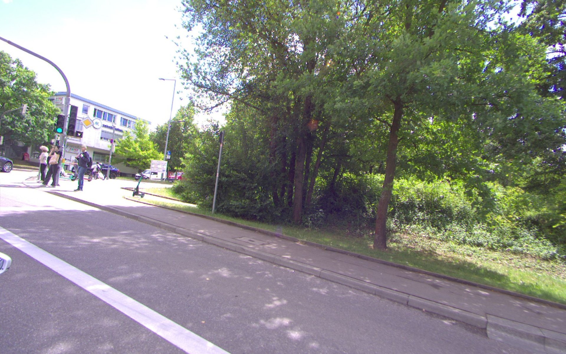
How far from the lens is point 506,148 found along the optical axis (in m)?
15.8

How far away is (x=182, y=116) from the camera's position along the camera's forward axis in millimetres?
30588

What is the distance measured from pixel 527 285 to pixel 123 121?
2194 inches

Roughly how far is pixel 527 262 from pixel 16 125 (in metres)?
42.6

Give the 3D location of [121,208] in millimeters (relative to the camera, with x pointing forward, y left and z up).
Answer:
(9172, 5144, -710)

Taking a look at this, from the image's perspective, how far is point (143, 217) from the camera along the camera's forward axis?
327 inches

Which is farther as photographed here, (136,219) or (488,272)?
(136,219)

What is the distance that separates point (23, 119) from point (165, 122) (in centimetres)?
1602

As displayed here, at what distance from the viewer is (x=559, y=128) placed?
17.4 feet

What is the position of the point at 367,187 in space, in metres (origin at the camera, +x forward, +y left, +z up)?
(14.65, -4.20, -0.11)

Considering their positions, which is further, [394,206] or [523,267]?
[394,206]

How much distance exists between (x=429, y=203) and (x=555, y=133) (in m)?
7.49

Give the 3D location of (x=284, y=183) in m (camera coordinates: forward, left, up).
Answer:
(12.77, 0.02, 0.06)

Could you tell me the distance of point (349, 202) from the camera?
13724 millimetres

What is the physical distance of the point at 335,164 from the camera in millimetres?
13847

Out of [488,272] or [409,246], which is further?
[409,246]

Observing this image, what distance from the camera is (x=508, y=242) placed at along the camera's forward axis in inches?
384

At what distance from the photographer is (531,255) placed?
917 cm

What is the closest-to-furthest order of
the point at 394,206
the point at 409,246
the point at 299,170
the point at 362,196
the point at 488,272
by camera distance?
1. the point at 488,272
2. the point at 409,246
3. the point at 299,170
4. the point at 394,206
5. the point at 362,196

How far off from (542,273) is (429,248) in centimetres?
292

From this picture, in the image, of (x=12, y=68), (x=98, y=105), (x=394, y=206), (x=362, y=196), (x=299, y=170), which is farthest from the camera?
(x=98, y=105)

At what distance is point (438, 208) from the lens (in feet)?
39.9

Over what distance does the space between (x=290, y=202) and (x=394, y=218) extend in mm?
4484
